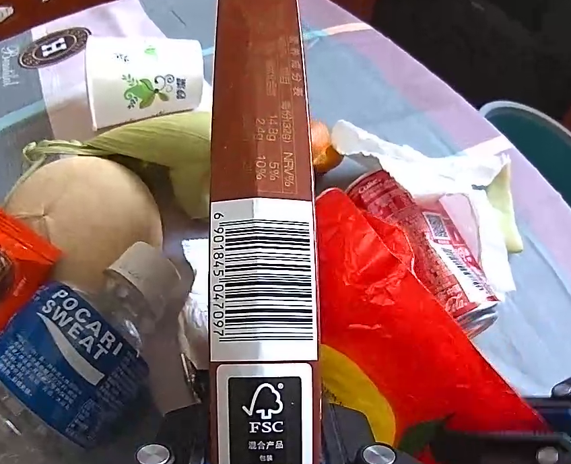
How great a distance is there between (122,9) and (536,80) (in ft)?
2.63

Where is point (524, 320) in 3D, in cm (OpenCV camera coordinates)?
(16.0, 5.4, 23.7)

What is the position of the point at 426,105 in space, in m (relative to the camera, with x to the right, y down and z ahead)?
(0.130, -0.119, 0.356)

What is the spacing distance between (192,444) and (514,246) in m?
0.26

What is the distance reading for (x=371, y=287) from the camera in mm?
142

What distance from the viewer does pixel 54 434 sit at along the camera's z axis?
122mm

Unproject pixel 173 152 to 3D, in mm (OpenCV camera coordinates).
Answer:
(-59, -43, 213)

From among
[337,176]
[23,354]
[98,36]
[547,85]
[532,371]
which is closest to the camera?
[23,354]

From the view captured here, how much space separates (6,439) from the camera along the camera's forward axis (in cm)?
11.2

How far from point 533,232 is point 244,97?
28.2cm

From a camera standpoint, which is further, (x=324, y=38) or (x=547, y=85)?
(x=547, y=85)

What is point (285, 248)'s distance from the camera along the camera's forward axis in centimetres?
8.3

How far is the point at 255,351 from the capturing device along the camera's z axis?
7.7 centimetres

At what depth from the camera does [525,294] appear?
24.9 centimetres

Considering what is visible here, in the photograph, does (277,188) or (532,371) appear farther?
(532,371)

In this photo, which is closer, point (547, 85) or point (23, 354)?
point (23, 354)

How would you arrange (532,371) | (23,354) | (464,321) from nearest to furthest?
(23,354) < (464,321) < (532,371)

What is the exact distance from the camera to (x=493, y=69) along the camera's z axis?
825 millimetres

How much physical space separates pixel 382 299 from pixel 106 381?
107 millimetres

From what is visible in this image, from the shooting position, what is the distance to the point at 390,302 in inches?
5.57

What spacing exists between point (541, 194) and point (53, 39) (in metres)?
0.51

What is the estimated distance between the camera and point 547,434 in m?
0.10

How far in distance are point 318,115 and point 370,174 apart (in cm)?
12.6
